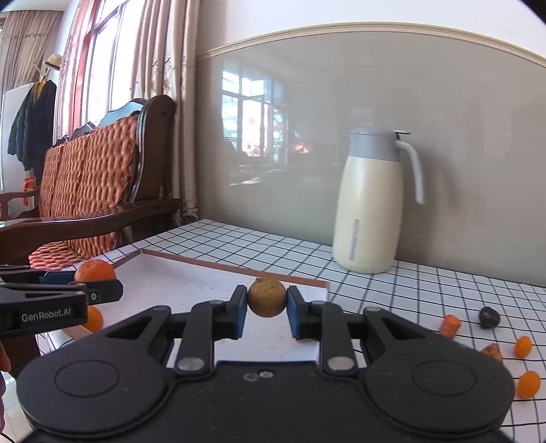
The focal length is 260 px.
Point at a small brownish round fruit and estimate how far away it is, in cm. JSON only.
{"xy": [266, 292], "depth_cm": 12.9}
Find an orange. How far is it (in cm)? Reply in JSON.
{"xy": [94, 270], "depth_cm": 17.7}
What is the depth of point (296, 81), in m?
0.576
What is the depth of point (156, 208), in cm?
69.3
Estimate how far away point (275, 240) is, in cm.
62.5
